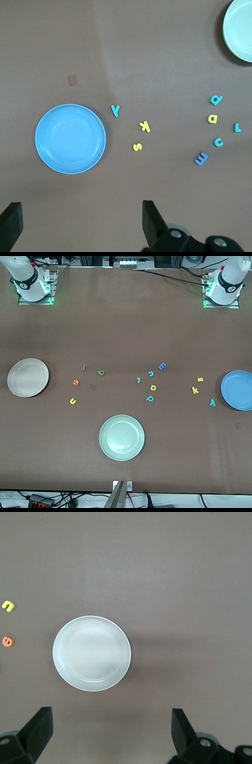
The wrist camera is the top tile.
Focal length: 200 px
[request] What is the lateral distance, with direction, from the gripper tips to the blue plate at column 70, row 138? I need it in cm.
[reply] Left: 6.4cm
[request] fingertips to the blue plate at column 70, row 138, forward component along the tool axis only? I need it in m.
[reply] 0.423m
